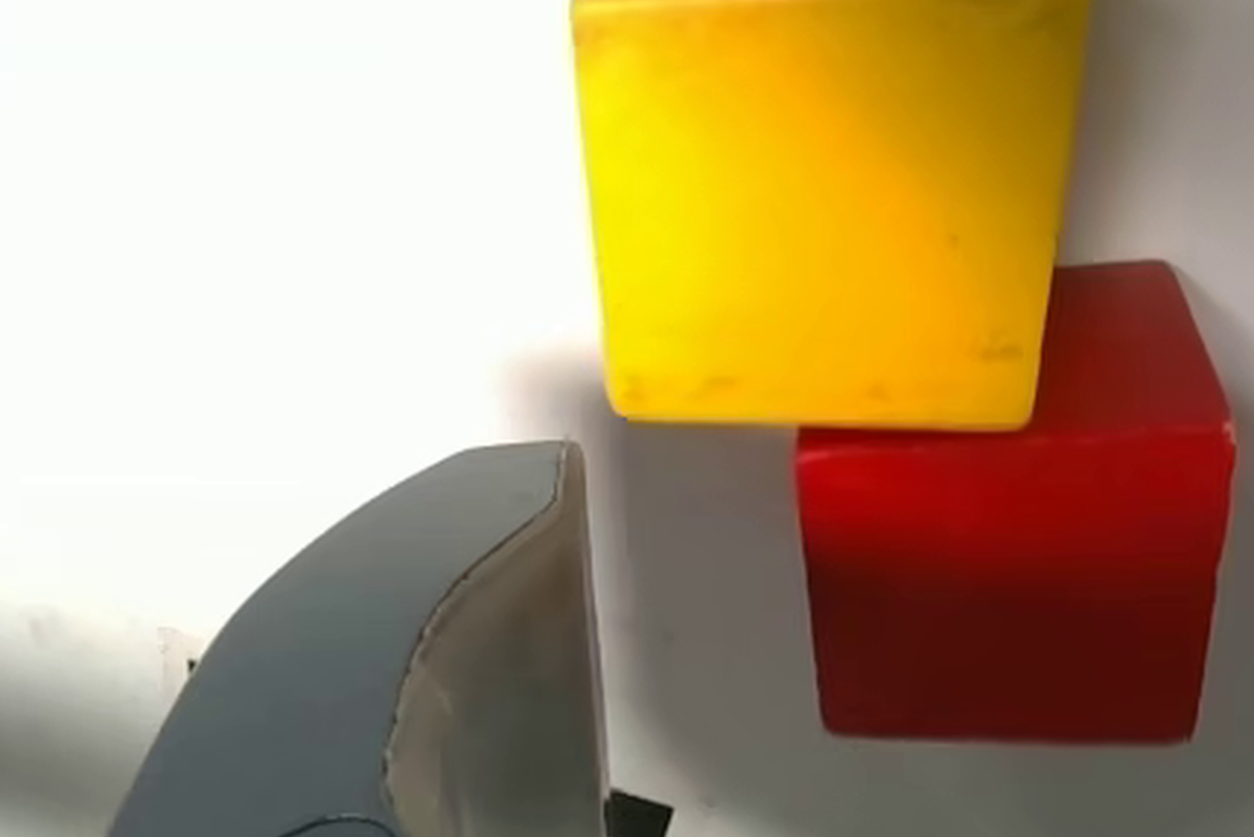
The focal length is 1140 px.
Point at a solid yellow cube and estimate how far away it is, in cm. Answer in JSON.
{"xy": [829, 97], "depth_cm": 9.4}
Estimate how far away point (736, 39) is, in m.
0.093
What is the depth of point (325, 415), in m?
0.177
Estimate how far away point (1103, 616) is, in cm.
11.6
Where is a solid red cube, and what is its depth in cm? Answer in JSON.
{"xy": [1010, 587], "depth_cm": 11.6}
